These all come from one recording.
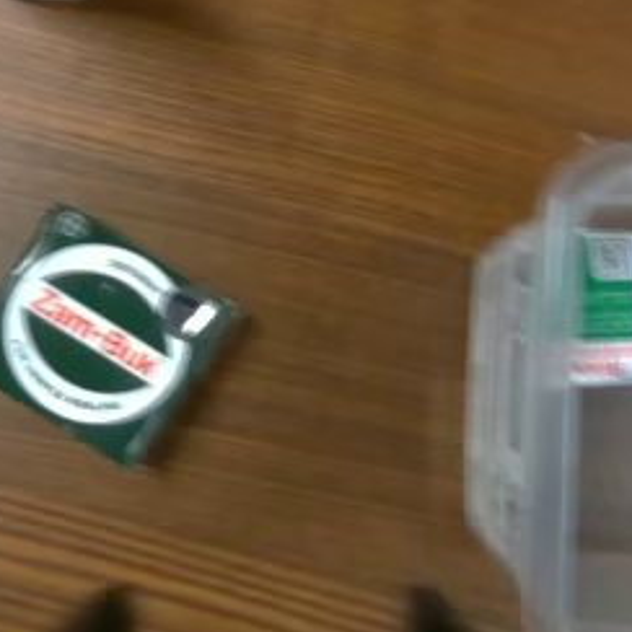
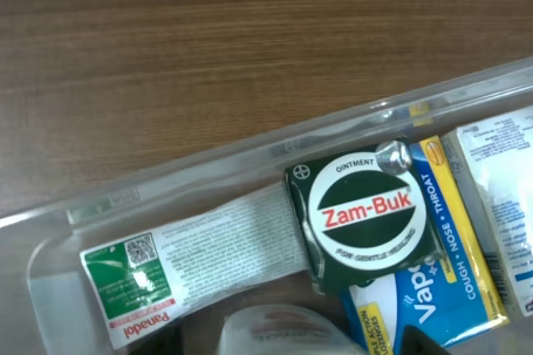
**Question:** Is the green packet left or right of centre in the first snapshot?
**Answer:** left

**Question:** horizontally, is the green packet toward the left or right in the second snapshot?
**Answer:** right

